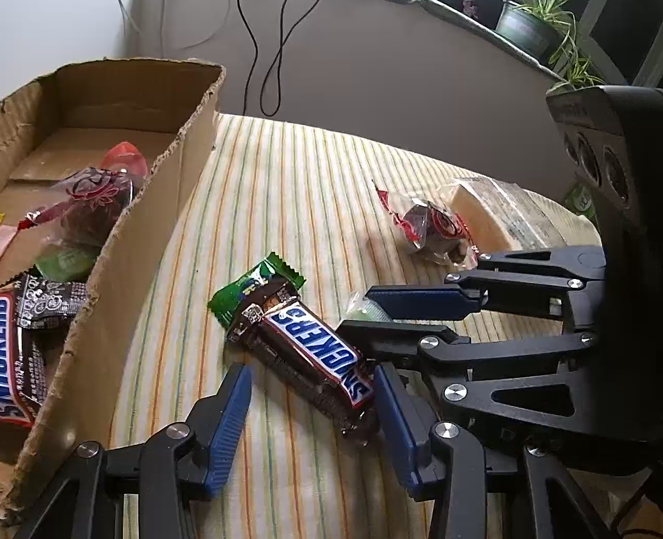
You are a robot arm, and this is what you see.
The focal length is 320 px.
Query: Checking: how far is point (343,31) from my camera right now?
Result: Around 43.3 centimeters.
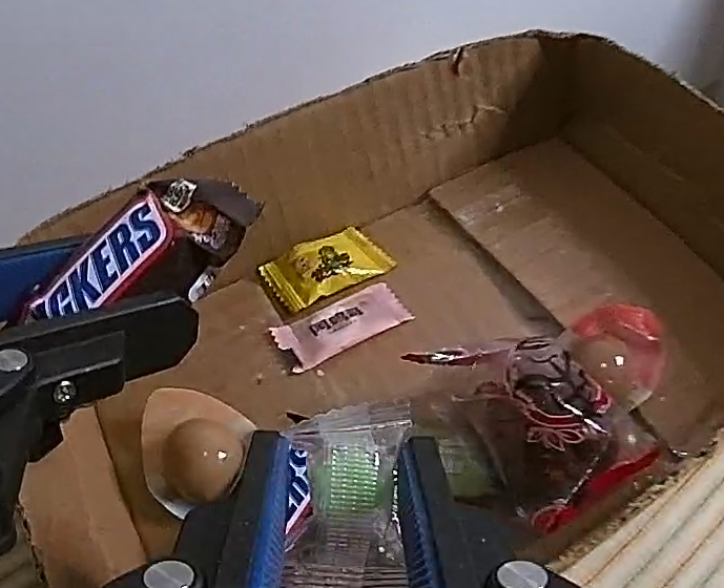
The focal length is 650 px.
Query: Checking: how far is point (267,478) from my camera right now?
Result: Around 10.3 centimeters.
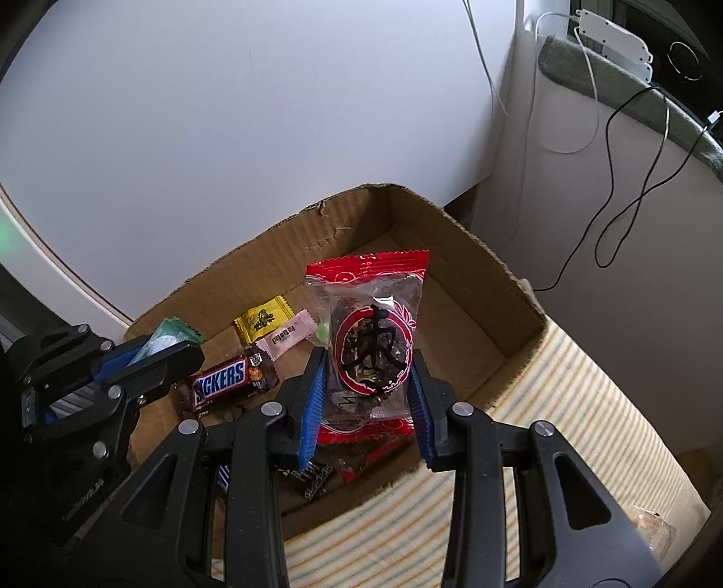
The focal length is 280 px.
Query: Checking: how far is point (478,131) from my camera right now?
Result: Around 37.2 centimeters.
